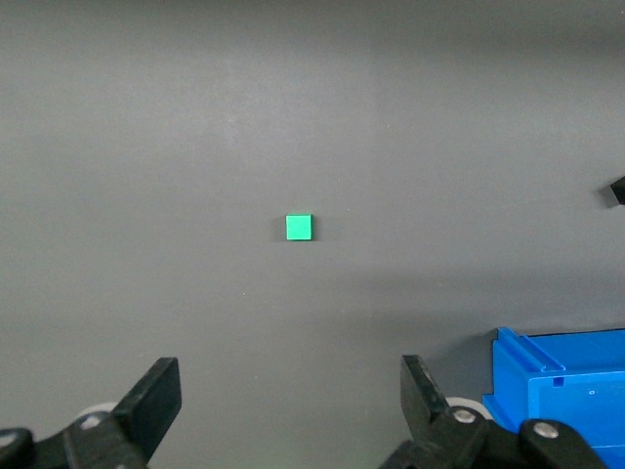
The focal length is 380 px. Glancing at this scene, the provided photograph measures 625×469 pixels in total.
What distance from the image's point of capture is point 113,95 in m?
0.56

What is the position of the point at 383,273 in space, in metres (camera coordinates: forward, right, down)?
(0.591, 0.106, 0.054)

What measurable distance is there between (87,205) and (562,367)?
0.70 metres

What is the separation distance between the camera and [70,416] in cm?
65.2

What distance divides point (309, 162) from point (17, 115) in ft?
1.47

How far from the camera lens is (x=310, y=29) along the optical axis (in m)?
0.54

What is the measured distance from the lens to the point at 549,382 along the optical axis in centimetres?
45.2

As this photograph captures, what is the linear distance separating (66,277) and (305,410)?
449 millimetres

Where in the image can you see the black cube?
(615, 192)

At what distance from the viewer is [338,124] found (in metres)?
0.56

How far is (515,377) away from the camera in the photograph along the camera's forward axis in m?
0.52

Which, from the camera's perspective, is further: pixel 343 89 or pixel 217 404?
pixel 217 404

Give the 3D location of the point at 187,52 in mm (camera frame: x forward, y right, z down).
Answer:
(546, -185, -271)

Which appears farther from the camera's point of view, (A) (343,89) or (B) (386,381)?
(B) (386,381)

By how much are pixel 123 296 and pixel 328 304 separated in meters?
0.33

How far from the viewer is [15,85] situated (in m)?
0.56

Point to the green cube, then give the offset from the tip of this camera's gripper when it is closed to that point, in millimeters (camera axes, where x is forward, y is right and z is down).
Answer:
(299, 227), offset (389, -13, -79)

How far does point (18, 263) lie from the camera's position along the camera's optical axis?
1.996 feet

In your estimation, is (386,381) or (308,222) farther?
(386,381)
